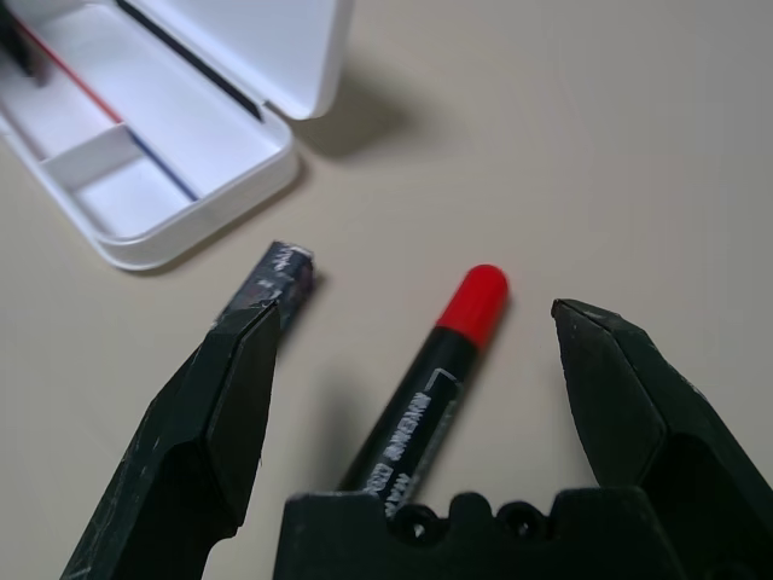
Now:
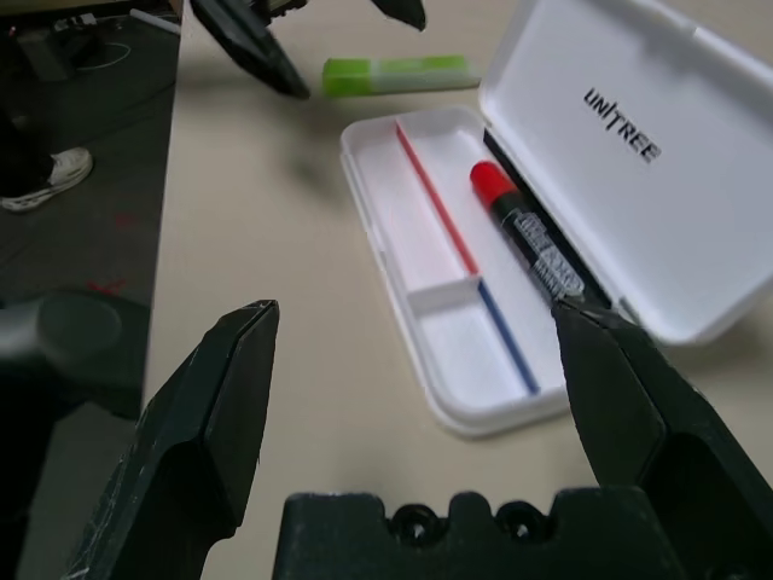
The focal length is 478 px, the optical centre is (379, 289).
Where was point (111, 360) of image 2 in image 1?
out of view
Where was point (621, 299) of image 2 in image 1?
[266, 101]
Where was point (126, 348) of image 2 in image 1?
out of view
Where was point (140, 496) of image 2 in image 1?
on the gripper
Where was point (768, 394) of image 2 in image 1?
[411, 153]
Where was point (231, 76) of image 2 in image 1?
out of view
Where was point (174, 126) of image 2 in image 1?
out of view
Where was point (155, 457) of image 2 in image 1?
on the gripper
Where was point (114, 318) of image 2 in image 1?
out of view
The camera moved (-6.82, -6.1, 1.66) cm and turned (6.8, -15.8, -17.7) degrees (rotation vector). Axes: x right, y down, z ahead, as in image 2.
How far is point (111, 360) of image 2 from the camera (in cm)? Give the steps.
Match in image 1: out of view, so can't triangulate
Depth by eye ≈ 36.9 cm
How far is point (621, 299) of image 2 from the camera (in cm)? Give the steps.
Match in image 1: (266, 101)
Lens distortion: small
Without the rotation = (266, 101) rotated by (-6.8, 15.8, 17.7) degrees = (450, 161)
Parallax in x = 450 - 621 = -171 px
Pixels from centre = 450 - 379 = 71 px
Depth = (focal length × move right - pixels from centre × move ahead) / parallax = (478 × (-6.82) - 71 × 1.66) / (-171) = (-3259.96 - 117.86) / (-171) = -3377.82 / (-171) = 19.8 cm
